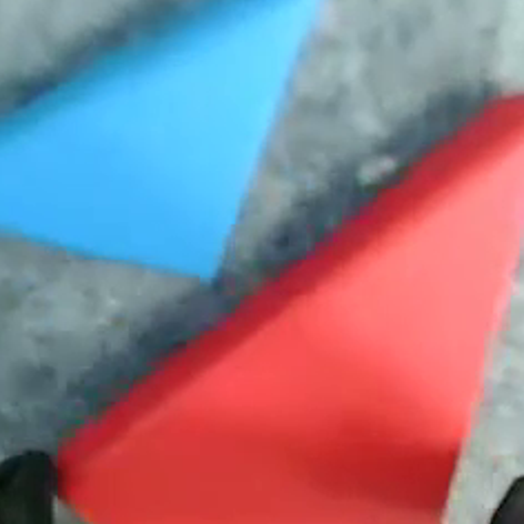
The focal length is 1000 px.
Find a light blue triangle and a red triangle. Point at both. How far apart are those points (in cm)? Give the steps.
Light blue triangle: pixel (129, 163), depth ≈ 9.8 cm
Red triangle: pixel (274, 471), depth ≈ 11.4 cm
Difference across the image ≈ 3.7 cm
Depth difference = 11.4 - 9.8 = 1.6 cm
Straight-line distance = √(difference across the image² + depth difference²) = √(3.7² + 1.6²) = 4.0 cm
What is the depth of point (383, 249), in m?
0.103
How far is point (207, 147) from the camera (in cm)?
9.8
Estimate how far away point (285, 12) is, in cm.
9.3
